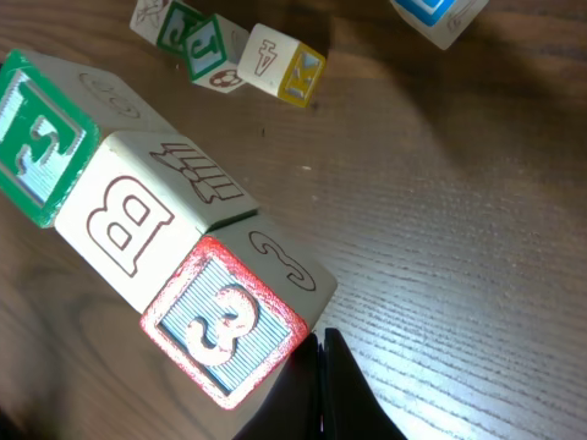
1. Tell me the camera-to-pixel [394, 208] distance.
8.0 in.
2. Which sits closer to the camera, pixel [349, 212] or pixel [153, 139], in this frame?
Pixel [153, 139].
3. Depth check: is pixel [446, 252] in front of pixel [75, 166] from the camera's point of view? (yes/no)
No.
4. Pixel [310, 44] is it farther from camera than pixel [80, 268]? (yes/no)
No.
